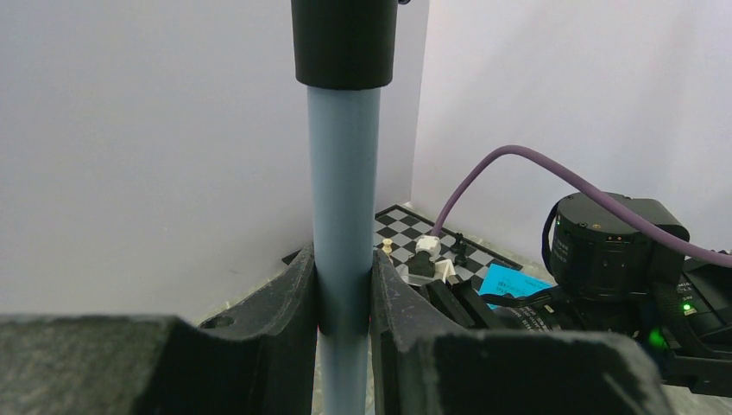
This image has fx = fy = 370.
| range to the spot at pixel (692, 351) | 8.8 inches. |
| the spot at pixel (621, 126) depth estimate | 23.4 inches. |
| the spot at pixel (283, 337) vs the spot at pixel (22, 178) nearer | The spot at pixel (283, 337). |
